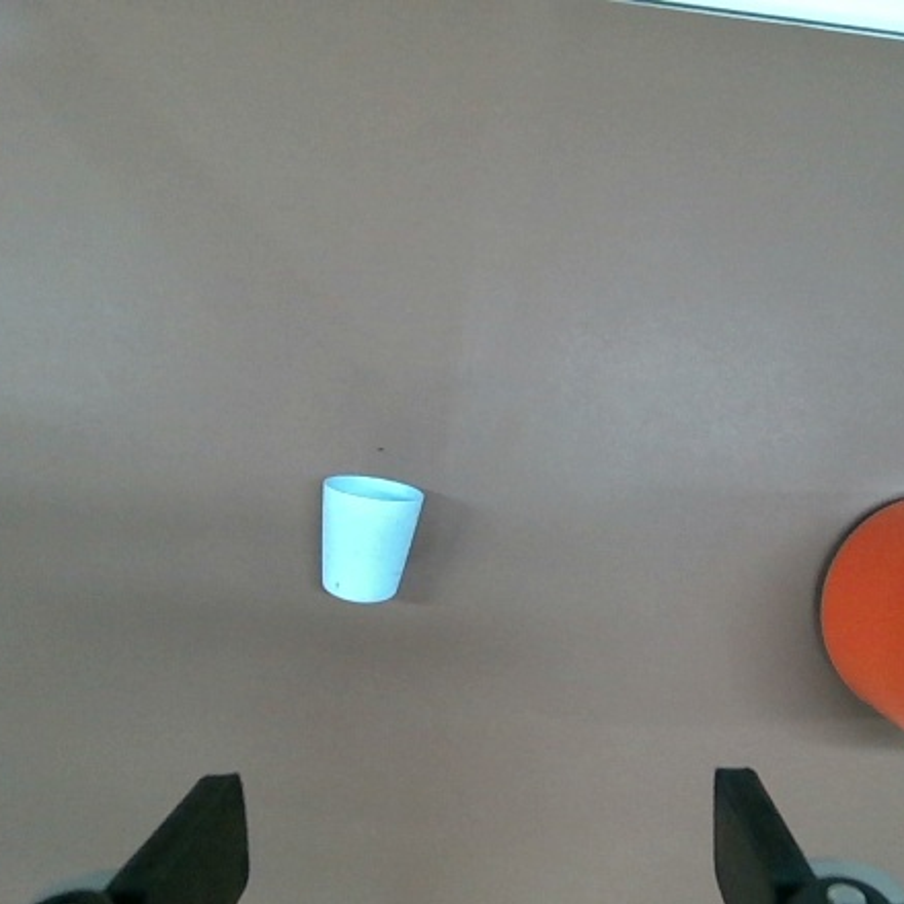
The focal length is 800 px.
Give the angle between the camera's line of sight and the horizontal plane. About 83°.
